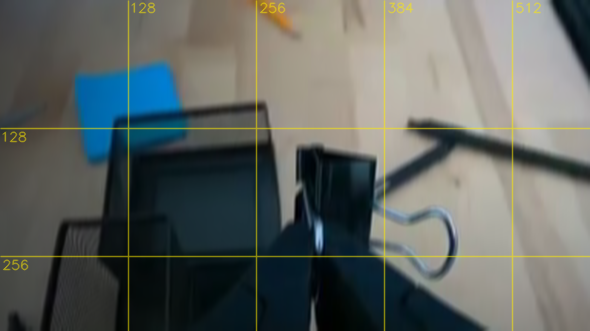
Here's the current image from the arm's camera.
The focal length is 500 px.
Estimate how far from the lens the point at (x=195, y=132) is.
373 millimeters or so.
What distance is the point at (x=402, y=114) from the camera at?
Close to 388 millimeters.
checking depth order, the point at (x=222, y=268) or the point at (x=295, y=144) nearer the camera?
Closer: the point at (x=222, y=268)
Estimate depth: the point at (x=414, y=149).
Looks like 369 millimeters.
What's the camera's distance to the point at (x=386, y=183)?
I'd say 346 millimeters.
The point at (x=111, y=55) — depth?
429 millimeters from the camera.
